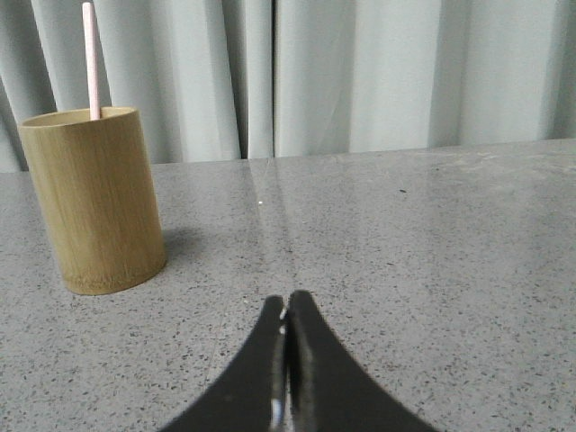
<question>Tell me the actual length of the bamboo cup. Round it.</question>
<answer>Approx. 0.15 meters</answer>
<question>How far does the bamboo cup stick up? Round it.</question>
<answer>Approx. 0.13 meters</answer>
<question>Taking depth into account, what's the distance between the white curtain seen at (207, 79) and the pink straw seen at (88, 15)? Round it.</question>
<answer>Approx. 0.32 meters</answer>
